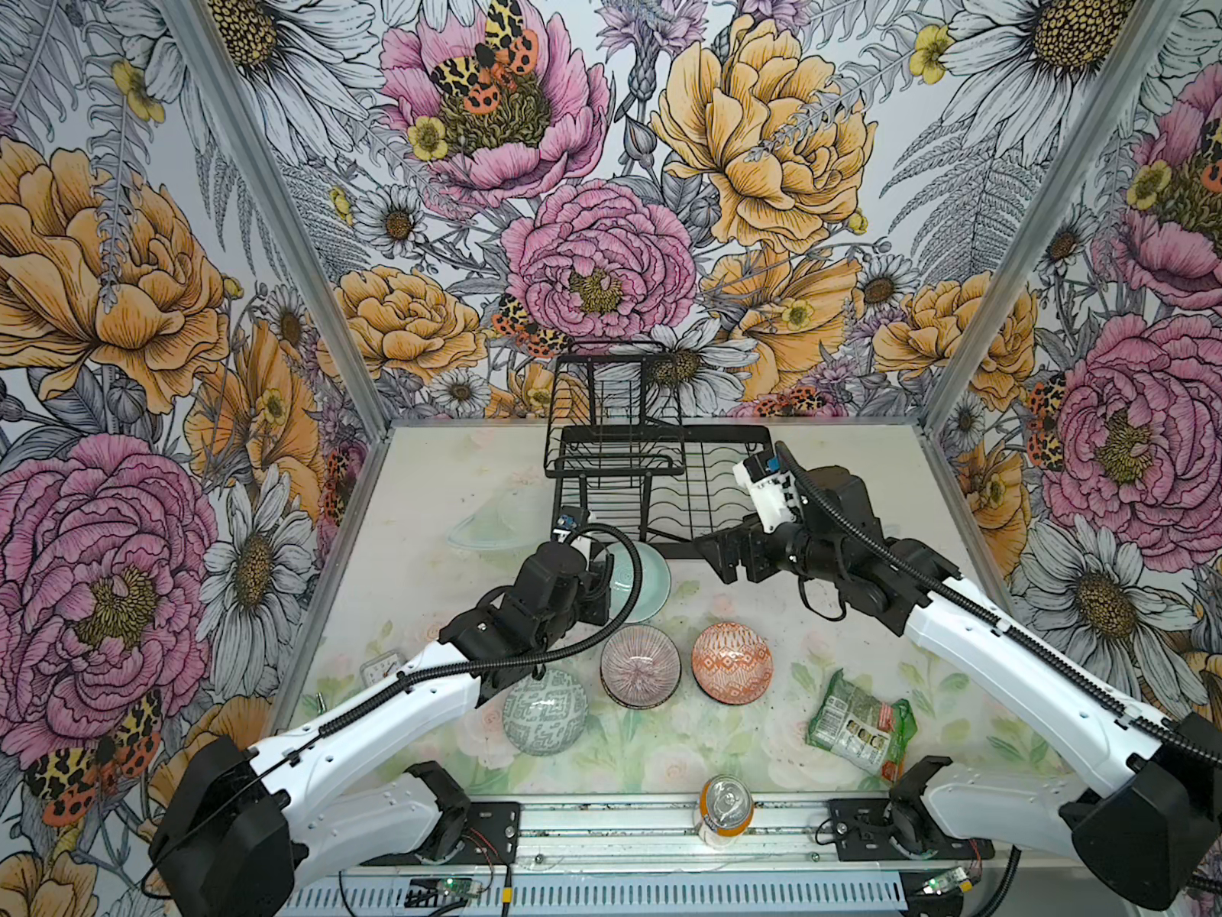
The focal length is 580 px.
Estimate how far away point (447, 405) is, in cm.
125.4
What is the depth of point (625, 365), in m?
1.168
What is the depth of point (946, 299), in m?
1.065
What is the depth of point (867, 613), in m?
0.556
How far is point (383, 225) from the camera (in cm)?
94.6
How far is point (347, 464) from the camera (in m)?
1.151
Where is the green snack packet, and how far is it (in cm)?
(874, 734), 80.1 cm
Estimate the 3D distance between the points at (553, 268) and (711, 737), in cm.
79.7
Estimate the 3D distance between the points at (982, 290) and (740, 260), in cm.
45.0
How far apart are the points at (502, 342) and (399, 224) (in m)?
0.265
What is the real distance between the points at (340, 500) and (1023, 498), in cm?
124.8
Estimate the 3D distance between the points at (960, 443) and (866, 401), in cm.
20.3
